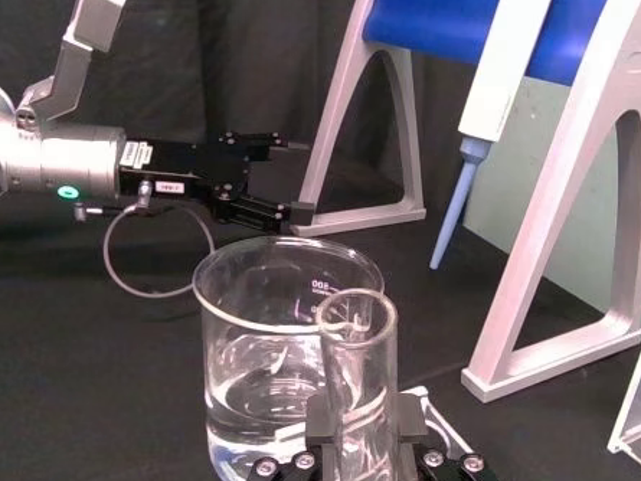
farther target (the spot at pixel (100, 451), the spot at pixel (9, 321)) - The spot at pixel (9, 321)
the spot at pixel (157, 226)/the spot at pixel (102, 403) farther from lens - The spot at pixel (157, 226)
distance camera to the spot at pixel (68, 327) - 0.436 meters
distance to the spot at pixel (121, 202) minus distance to the spot at pixel (489, 336) - 0.131 meters
the spot at pixel (100, 451) to the spot at pixel (9, 321) dist - 0.167 meters
Euclidean the spot at pixel (68, 327)–the spot at pixel (102, 403) - 0.096 meters
